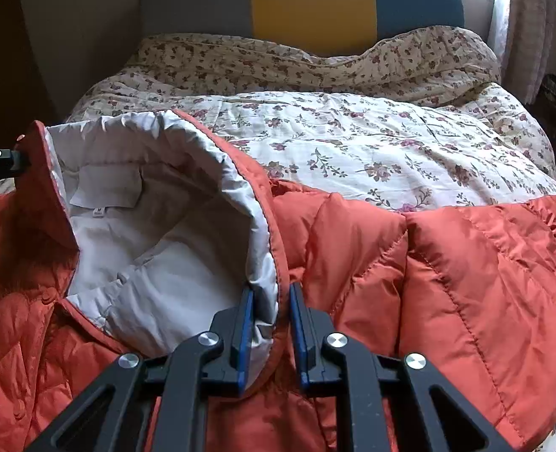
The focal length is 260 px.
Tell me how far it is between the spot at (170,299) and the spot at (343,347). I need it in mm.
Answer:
95 millimeters.
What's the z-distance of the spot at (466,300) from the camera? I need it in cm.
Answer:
10 centimeters.
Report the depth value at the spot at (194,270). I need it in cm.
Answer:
14 centimeters.
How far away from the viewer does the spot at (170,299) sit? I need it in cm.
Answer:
13 centimeters.
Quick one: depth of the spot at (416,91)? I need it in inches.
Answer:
25 inches.
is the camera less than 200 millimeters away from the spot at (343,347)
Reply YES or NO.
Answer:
YES.
